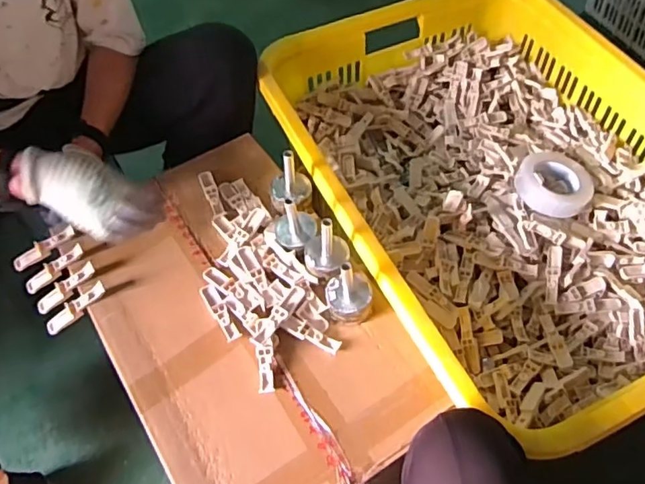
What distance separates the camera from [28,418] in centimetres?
105.1

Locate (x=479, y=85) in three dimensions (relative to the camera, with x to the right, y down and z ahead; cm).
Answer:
(31.2, -30.6, 108.1)

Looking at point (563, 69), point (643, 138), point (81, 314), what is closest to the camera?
point (81, 314)

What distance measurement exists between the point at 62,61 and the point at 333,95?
46.4cm

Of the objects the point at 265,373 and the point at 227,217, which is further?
the point at 227,217

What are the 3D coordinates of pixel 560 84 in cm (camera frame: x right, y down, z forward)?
(47.0, -30.7, 106.7)

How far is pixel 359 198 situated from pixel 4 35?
58.3cm

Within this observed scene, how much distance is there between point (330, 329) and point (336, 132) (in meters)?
0.44

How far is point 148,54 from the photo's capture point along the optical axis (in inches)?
38.00

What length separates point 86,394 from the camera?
1.04 meters

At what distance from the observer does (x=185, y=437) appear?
2.151 feet

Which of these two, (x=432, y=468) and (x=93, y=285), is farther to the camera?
(x=93, y=285)

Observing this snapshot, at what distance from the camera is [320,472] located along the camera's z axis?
619 millimetres

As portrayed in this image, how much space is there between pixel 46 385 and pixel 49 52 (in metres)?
0.62

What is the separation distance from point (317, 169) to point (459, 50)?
500 mm

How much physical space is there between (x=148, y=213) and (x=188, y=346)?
19.3cm

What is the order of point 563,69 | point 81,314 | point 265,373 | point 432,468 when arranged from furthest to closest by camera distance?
1. point 563,69
2. point 81,314
3. point 265,373
4. point 432,468

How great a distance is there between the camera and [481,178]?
0.93 meters

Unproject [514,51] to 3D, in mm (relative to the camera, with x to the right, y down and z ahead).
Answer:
(395, -385, 1118)

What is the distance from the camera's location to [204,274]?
787mm

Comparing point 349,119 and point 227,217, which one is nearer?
point 227,217

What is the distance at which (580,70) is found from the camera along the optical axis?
40.19 inches

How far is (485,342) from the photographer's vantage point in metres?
0.78
